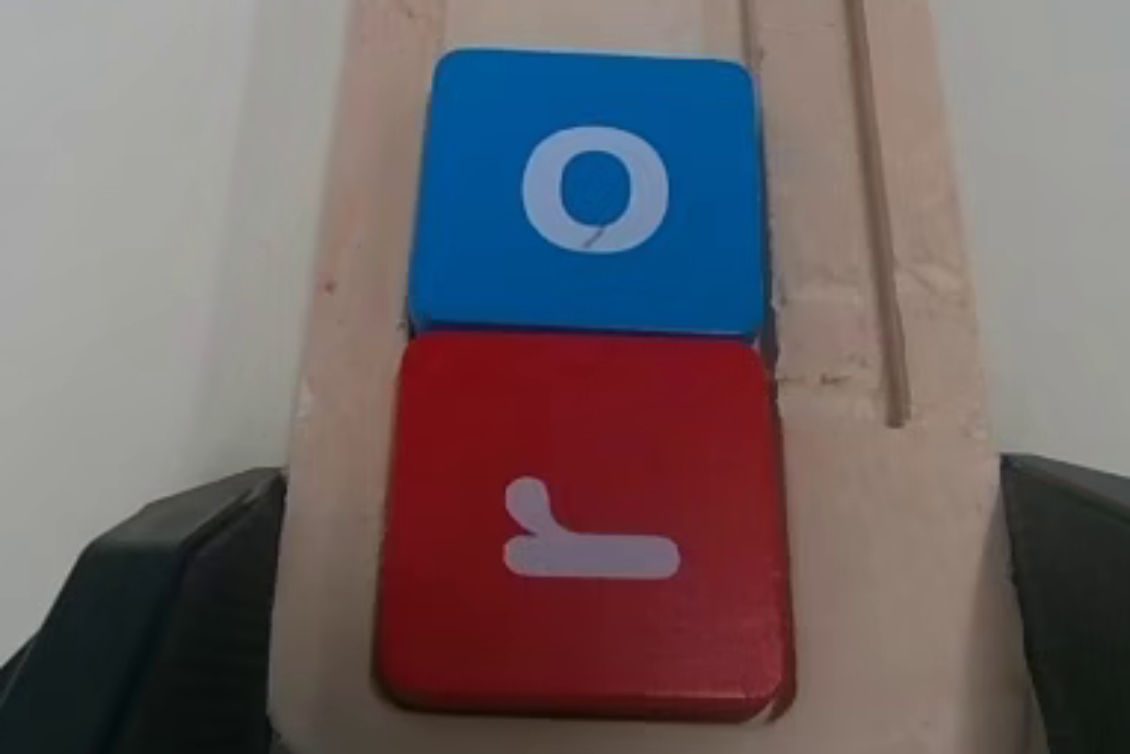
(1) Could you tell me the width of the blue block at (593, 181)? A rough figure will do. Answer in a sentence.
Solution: The estimated width of the blue block at (593, 181) is 1 in.
